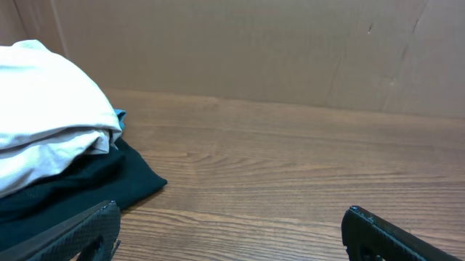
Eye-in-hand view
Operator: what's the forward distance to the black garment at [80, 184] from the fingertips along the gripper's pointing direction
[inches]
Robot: 5.2
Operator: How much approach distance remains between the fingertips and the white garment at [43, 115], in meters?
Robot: 0.149
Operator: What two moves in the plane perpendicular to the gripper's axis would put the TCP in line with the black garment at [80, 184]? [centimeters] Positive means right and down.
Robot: [-16.6, 9.2]
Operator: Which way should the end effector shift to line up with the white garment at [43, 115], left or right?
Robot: left
